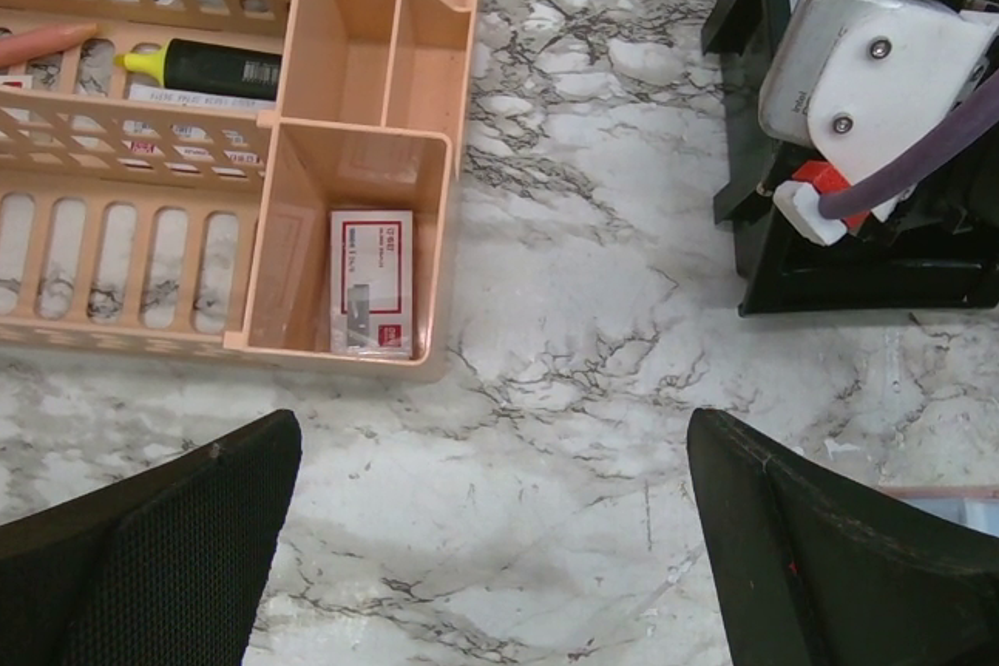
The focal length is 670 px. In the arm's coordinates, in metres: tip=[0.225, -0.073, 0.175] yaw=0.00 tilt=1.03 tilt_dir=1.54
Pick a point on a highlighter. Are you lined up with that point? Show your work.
Highlighter: pixel (204, 68)
Going straight down, the gripper lands at: (488, 434)
Error right in the image ≈ -0.133 m
Error up in the image ≈ 0.166 m
Image right, in the arm's axes = (cos(yaw), sin(yaw)) = (cos(0.00), sin(0.00)) = (1.000, 0.000)
Image up, in the arm's axes = (-sin(yaw), cos(yaw)) = (0.000, 1.000)
Move = error right × image right + error up × image up = -0.133 × (1.000, 0.000) + 0.166 × (0.000, 1.000) = (-0.133, 0.166) m
Target = tip + move = (0.225, -0.073) + (-0.133, 0.166) = (0.092, 0.093) m
Length of the move = √((-0.133)² + 0.166²) = 0.213 m
Lined up (within 0.02 m)? 0.213 ≥ 0.02, so no
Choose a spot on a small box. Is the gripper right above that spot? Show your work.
Small box: pixel (372, 331)
Going straight down, the gripper lands at: (488, 434)
Error right in the image ≈ -0.052 m
Error up in the image ≈ 0.045 m
Image right, in the arm's axes = (cos(yaw), sin(yaw)) = (cos(0.00), sin(0.00)) = (1.000, 0.000)
Image up, in the arm's axes = (-sin(yaw), cos(yaw)) = (0.000, 1.000)
Move = error right × image right + error up × image up = -0.052 × (1.000, 0.000) + 0.045 × (0.000, 1.000) = (-0.052, 0.045) m
Target = tip + move = (0.225, -0.073) + (-0.052, 0.045) = (0.173, -0.028) m
Length of the move = √((-0.052)² + 0.045²) = 0.069 m
Lined up (within 0.02 m)? 0.069 ≥ 0.02, so no
